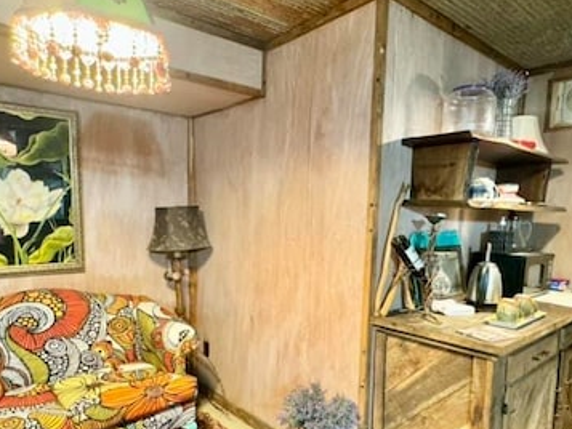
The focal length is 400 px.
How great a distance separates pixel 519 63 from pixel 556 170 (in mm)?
765

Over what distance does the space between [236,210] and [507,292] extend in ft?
5.80

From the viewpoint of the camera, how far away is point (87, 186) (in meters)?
2.71

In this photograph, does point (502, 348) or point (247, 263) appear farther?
point (247, 263)

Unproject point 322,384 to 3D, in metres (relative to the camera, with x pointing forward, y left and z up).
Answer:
(2.13, -0.20, -0.97)

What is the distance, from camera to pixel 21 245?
2.44m

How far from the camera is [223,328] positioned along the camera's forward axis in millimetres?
2852

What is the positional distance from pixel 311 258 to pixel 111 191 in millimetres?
1558

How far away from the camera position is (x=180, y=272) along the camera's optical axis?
3.03 m

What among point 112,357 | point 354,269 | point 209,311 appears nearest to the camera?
point 354,269

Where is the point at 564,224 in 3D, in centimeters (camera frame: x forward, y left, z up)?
(279, -190, -10)

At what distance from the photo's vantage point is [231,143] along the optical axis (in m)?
2.80

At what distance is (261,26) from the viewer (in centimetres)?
236

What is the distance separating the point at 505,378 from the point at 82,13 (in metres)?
1.98

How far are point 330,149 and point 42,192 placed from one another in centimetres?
182

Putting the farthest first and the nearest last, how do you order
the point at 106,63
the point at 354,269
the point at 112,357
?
the point at 112,357 → the point at 354,269 → the point at 106,63

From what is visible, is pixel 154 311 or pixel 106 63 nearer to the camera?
pixel 106 63

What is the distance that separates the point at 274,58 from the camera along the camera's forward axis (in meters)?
2.51

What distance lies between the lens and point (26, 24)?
121 centimetres

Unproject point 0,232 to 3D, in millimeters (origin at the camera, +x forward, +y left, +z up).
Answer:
(2363, 1732, -129)

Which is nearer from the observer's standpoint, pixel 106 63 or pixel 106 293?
pixel 106 63

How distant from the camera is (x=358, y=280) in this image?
78.2 inches

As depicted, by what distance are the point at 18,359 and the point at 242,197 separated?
1.63 metres
